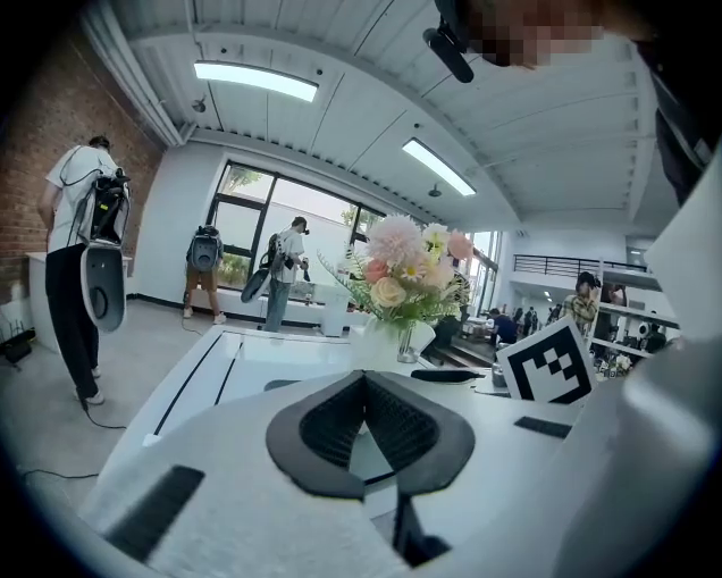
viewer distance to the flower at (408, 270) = 20 centimeters
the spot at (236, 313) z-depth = 239 centimeters
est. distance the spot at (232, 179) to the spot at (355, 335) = 336 centimeters
